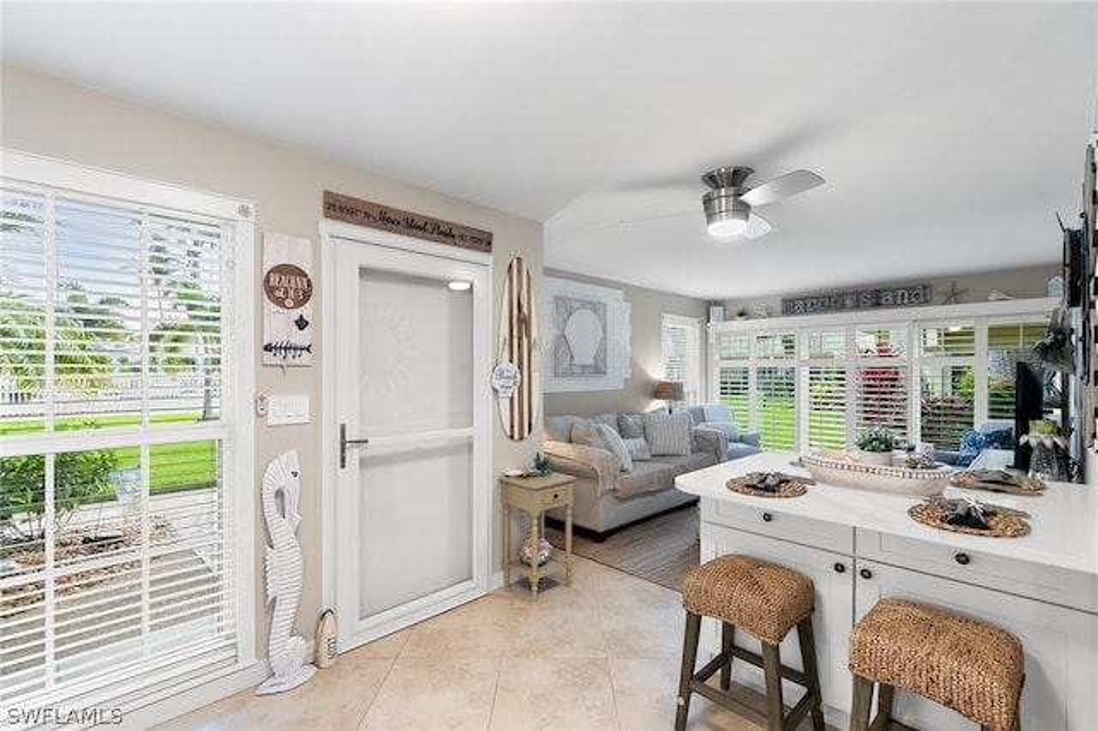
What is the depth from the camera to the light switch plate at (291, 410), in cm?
230.0
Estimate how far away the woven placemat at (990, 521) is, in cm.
154.3
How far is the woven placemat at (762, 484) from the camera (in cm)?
198.3
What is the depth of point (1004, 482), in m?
2.010
